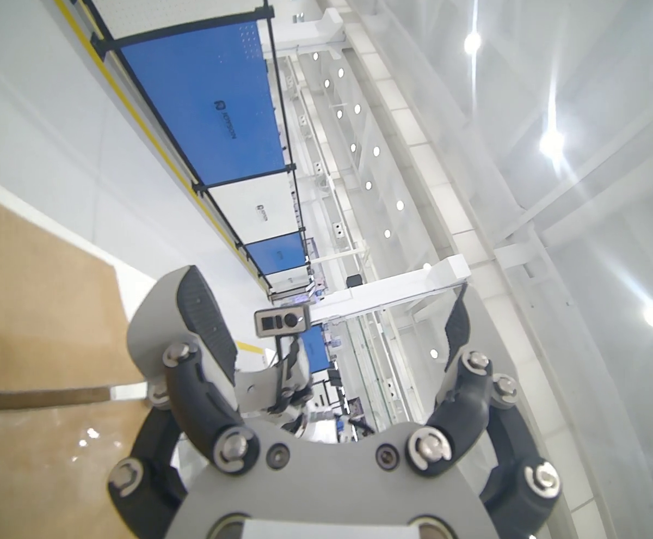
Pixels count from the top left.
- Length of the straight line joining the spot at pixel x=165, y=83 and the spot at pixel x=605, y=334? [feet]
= 17.6
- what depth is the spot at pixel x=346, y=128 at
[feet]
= 23.8
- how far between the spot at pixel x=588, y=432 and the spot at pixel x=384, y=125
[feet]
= 21.8
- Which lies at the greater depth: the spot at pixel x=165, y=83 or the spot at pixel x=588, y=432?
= spot at pixel x=588, y=432
